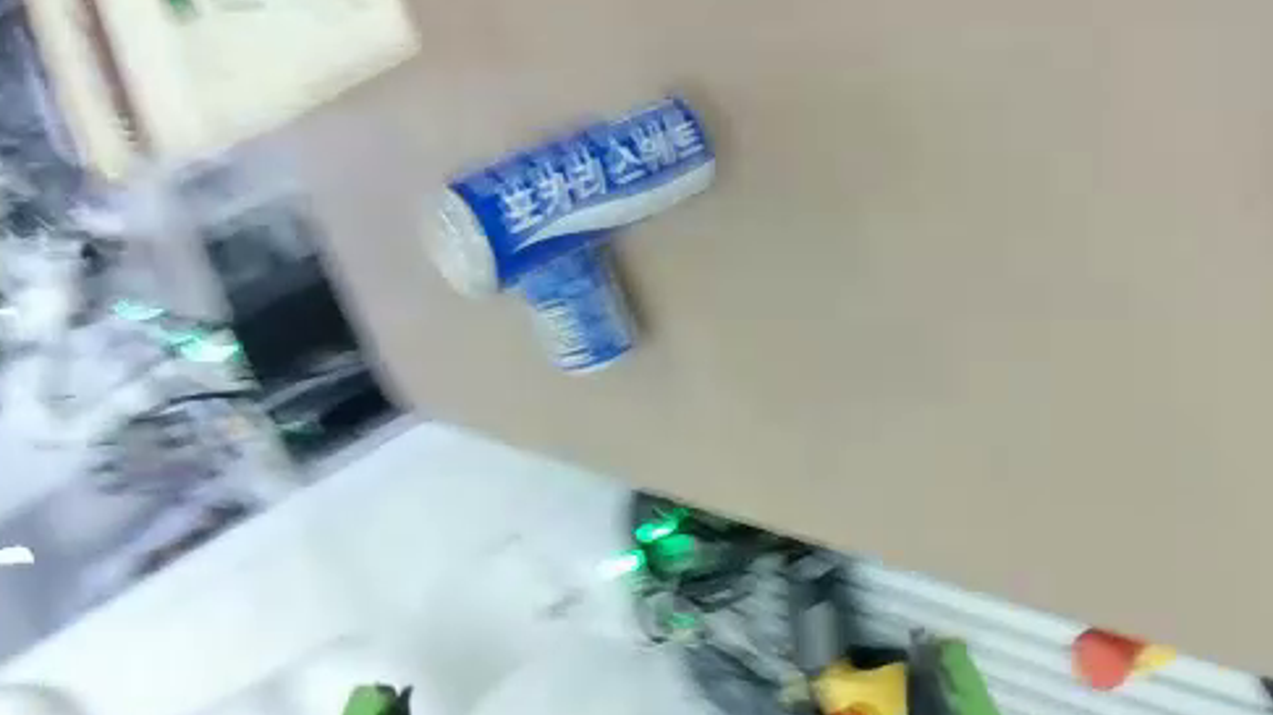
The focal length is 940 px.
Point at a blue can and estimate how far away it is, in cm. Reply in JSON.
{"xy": [506, 218], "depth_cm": 38.2}
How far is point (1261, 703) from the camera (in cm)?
50.0
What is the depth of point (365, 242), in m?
0.863
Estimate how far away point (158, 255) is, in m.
3.042
